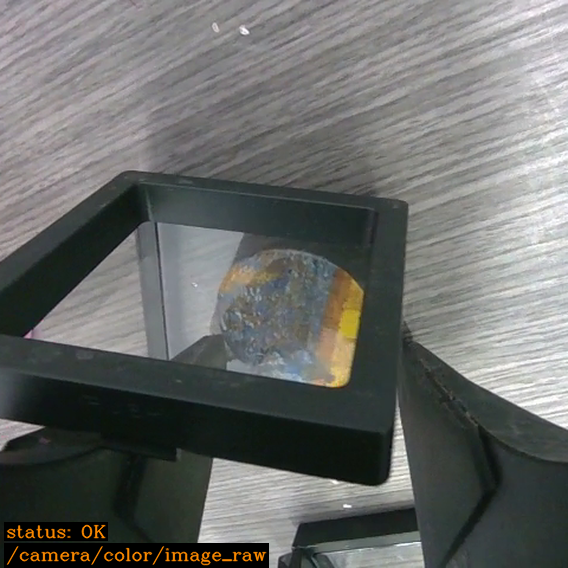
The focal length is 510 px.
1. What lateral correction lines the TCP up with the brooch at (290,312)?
Approximately 3 mm to the left.
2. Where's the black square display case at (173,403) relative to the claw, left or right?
I'm going with left.
